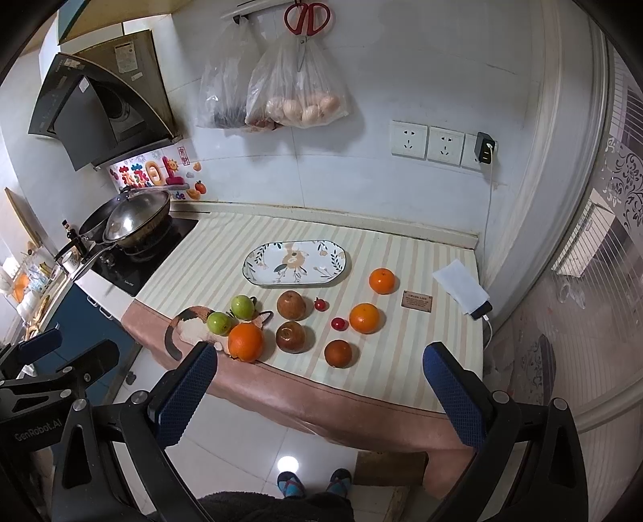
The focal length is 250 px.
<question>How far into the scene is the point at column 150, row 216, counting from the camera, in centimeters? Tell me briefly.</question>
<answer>The point at column 150, row 216 lies at roughly 71 cm from the camera.</answer>
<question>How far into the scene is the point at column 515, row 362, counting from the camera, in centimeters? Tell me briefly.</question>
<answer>The point at column 515, row 362 lies at roughly 57 cm from the camera.</answer>
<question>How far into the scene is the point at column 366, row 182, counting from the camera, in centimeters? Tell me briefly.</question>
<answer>The point at column 366, row 182 lies at roughly 65 cm from the camera.</answer>
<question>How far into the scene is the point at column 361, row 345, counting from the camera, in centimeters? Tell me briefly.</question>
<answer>The point at column 361, row 345 lies at roughly 51 cm from the camera.</answer>
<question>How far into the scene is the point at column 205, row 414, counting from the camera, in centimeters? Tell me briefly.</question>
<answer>The point at column 205, row 414 lies at roughly 110 cm from the camera.</answer>
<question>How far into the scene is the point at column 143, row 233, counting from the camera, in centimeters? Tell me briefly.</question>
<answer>The point at column 143, row 233 lies at roughly 70 cm from the camera.</answer>
